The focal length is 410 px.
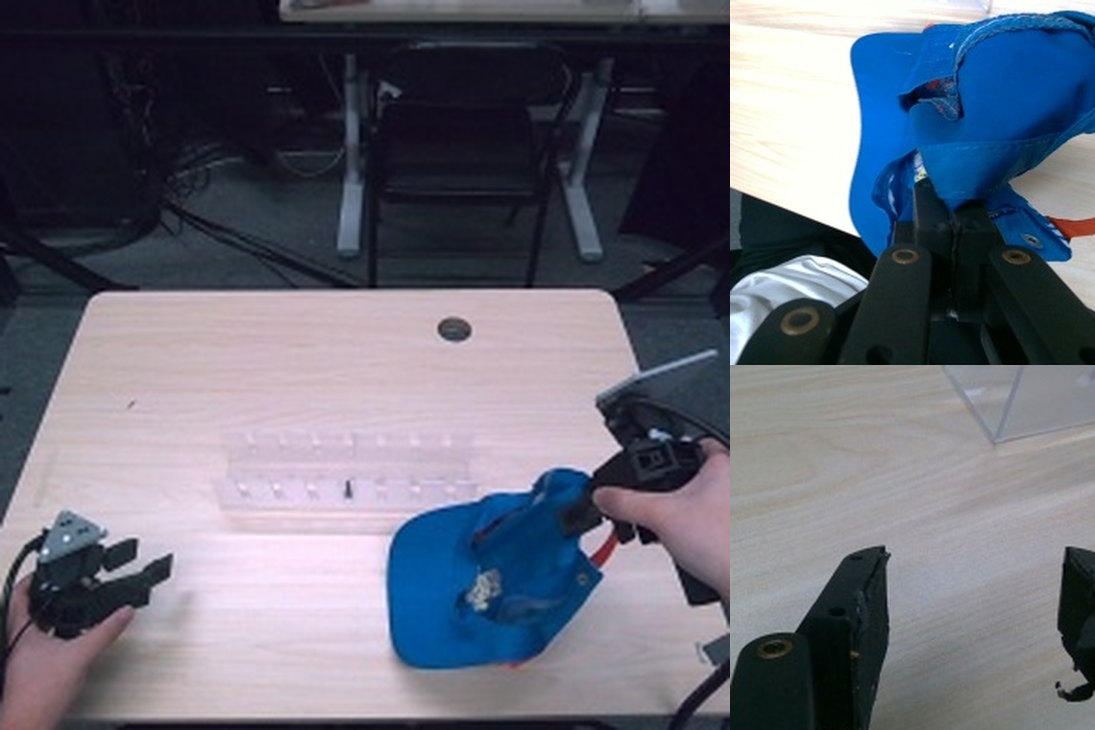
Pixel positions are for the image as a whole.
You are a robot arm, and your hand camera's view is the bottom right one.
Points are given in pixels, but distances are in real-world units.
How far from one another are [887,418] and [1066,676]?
0.136 meters

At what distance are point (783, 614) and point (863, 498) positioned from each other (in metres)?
0.056

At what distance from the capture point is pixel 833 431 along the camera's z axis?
0.185 metres

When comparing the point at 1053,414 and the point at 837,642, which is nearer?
the point at 837,642

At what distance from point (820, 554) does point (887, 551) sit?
2.5 cm

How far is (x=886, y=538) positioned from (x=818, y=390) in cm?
8.9

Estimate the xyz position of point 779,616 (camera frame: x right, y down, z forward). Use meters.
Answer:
(-0.044, 0.023, 0.138)

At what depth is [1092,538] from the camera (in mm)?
166

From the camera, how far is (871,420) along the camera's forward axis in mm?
191

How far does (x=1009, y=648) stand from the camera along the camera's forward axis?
13.8 centimetres

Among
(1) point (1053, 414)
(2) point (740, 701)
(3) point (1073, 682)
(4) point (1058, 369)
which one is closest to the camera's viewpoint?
(2) point (740, 701)

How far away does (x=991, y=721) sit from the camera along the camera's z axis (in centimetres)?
12.5

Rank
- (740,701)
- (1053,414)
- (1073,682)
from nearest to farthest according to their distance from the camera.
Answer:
(740,701)
(1073,682)
(1053,414)

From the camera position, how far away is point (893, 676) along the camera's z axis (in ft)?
0.428

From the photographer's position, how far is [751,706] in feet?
0.188

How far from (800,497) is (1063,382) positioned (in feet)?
0.388

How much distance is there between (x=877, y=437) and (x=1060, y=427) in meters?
0.089

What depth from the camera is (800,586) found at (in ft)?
0.474

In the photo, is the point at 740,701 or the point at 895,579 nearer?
the point at 740,701

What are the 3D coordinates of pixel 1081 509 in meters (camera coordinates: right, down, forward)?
(0.074, -0.016, 0.174)

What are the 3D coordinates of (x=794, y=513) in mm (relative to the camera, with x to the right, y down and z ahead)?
(-45, -13, 160)

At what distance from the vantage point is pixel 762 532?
155 millimetres

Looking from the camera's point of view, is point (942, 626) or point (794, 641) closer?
point (794, 641)
